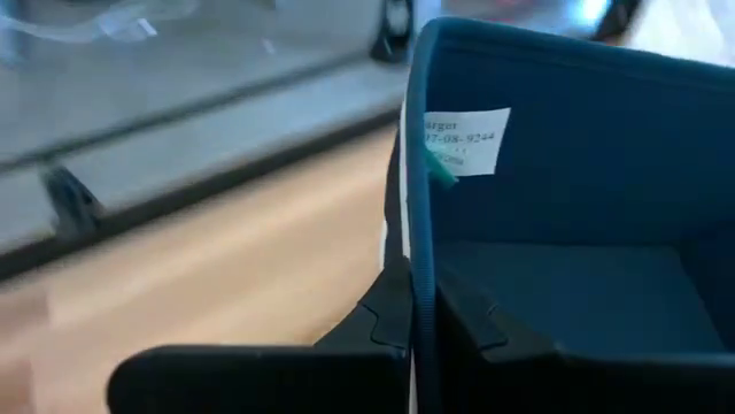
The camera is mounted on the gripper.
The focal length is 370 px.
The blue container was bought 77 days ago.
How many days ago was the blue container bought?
77 days ago.

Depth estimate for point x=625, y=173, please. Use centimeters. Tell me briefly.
20.9cm.

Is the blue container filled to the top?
No, it isn't.

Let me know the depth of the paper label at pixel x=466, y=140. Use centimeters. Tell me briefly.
17.4cm.

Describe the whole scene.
A dark gripper is at the wall of an open, dark blue container that has a white printed label inside it. Behind it is a blurry light wood-coloured surface with a dark edge. Beyond that edge is a blurred grey area with some dark fittings.

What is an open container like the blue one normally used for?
Holding or storing things.

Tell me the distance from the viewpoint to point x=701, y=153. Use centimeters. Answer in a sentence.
Its depth is about 20.1cm.

